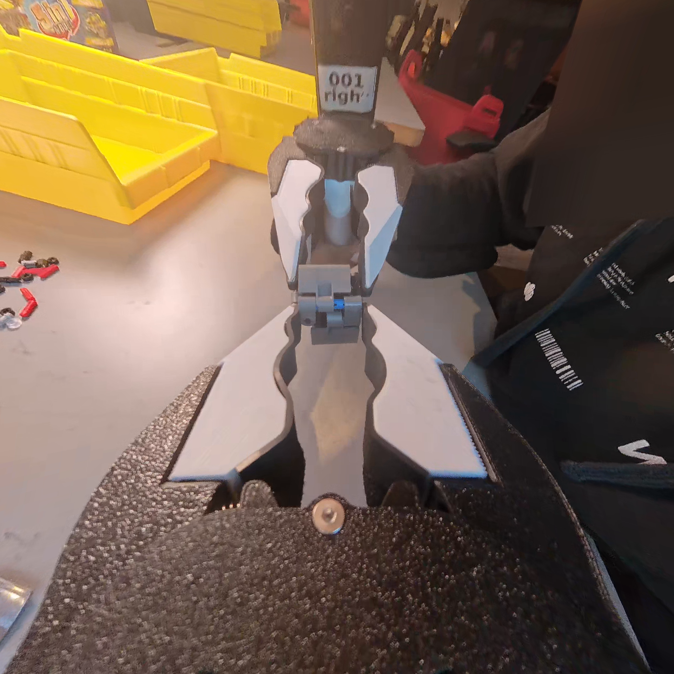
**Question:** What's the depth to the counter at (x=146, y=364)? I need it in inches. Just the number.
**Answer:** 8.6

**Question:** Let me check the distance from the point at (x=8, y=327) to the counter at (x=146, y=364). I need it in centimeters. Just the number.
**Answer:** 10.8

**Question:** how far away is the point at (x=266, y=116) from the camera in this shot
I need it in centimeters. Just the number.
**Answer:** 39.1

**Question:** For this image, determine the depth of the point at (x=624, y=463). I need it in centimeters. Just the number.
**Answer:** 15.3

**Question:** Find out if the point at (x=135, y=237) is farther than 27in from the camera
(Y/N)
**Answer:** N.

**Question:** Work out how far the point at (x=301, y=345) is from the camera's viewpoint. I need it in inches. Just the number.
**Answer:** 10.1

